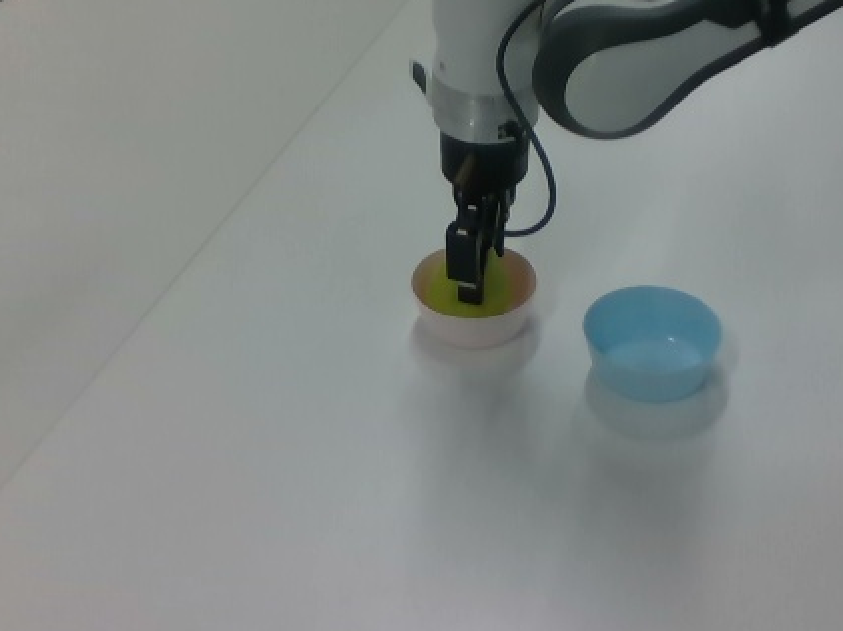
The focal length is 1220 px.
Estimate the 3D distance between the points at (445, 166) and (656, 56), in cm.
24.5
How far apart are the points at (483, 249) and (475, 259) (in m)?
0.030
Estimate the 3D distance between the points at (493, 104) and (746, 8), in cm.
21.4
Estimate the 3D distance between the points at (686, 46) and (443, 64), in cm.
20.4
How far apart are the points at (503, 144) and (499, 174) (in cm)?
2.5
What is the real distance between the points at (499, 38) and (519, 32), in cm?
1.6
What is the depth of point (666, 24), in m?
0.806
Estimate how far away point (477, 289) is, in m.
1.068
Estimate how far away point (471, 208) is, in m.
1.016
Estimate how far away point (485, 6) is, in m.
0.886
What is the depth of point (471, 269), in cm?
102.0
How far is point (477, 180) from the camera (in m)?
0.995
